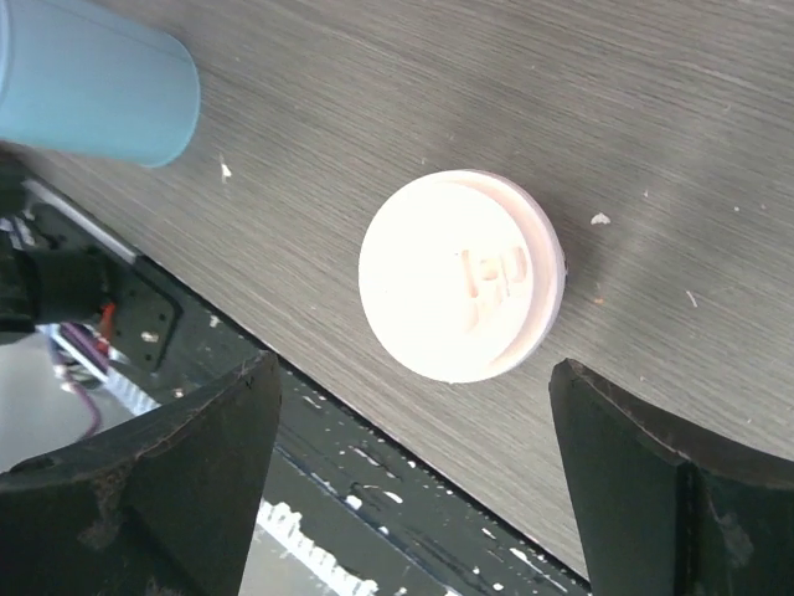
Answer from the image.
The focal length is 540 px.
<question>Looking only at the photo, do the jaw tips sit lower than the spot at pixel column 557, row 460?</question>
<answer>no</answer>
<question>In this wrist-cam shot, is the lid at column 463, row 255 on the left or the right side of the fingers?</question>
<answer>right</answer>
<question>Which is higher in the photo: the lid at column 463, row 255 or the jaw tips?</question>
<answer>the lid at column 463, row 255</answer>
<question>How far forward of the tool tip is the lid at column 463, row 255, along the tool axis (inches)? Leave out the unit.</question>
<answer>2.9</answer>
